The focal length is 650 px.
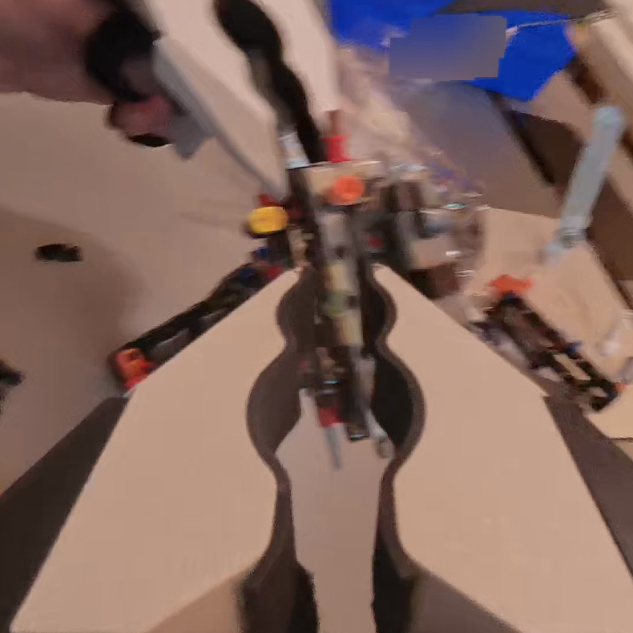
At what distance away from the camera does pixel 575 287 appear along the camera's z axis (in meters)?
0.530

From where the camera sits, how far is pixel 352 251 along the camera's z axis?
0.617 feet

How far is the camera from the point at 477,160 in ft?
2.021

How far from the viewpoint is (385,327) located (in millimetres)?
114

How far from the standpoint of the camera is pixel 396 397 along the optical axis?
0.102m

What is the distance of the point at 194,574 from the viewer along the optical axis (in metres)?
0.069
